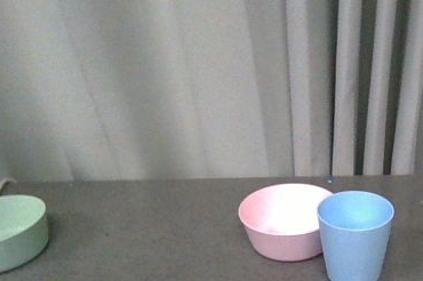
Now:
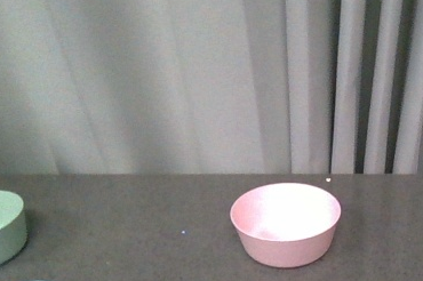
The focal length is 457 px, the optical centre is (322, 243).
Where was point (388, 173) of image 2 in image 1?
[386, 174]
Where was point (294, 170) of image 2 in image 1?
[297, 173]
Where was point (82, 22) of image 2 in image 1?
[97, 37]
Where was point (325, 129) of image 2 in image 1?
[325, 133]
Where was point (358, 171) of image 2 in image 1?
[357, 173]
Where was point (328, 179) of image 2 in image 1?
[329, 181]
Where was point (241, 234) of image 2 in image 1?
[249, 231]
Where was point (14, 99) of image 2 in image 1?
[32, 111]
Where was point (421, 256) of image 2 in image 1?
[417, 248]
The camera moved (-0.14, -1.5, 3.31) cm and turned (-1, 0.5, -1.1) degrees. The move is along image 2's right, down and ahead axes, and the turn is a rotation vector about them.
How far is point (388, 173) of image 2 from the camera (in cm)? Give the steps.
Same point in image 1: (386, 174)
Lens distortion: small
With the camera's turn undone = (386, 174) rotated by (1, -0.5, 1.1) degrees = (384, 167)
Disparity in y = 167 − 173 = -6 px, too small to triangulate
Depth ≈ 69.1 cm
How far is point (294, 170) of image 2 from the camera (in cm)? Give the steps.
Same point in image 1: (297, 173)
Lens distortion: small
With the camera's turn undone = (297, 173) rotated by (1, -0.5, 1.1) degrees = (294, 164)
Disparity in y = 164 − 170 = -6 px, too small to triangulate
Depth ≈ 67.5 cm
